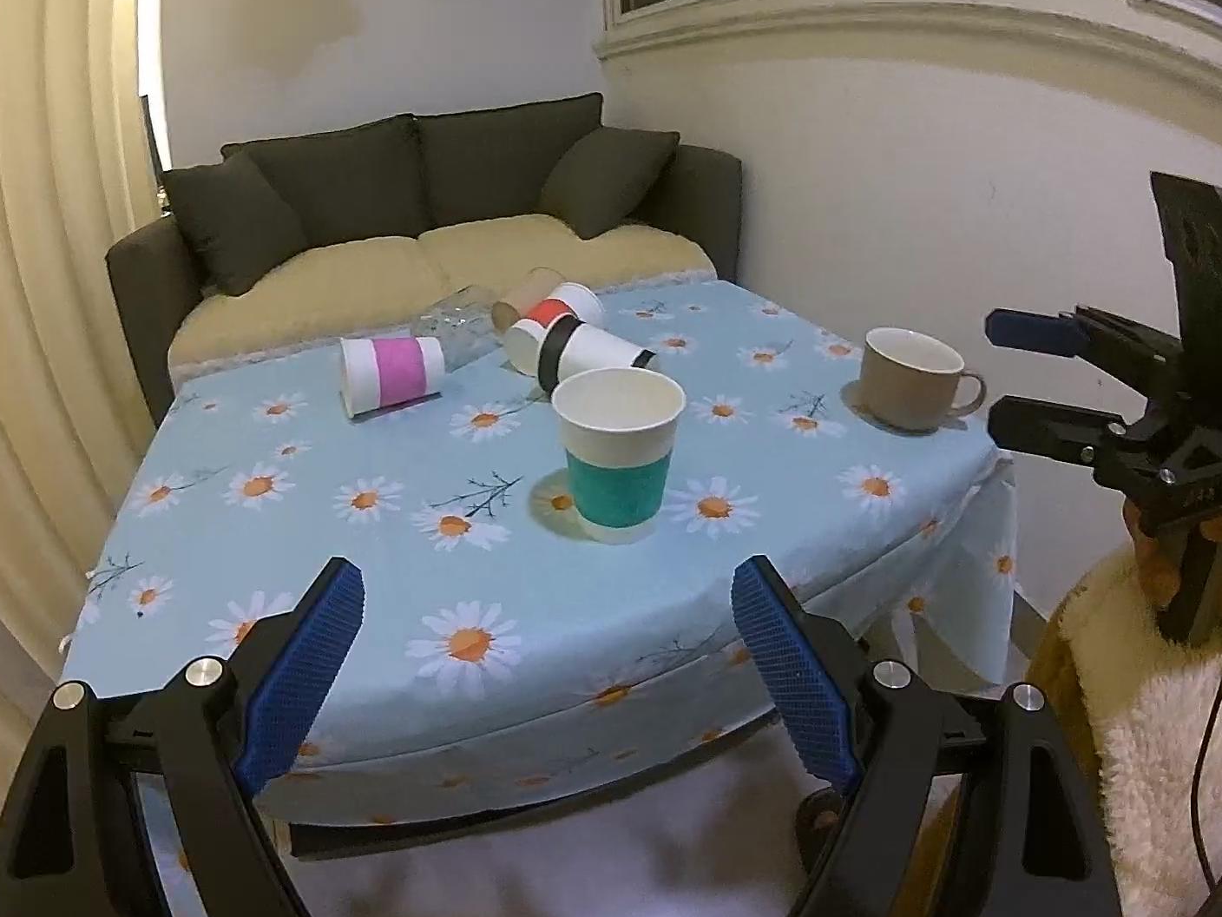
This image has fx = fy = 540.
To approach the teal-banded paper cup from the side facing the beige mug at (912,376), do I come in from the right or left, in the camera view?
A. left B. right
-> B
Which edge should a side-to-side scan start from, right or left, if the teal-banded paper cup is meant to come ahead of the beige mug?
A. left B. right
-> A
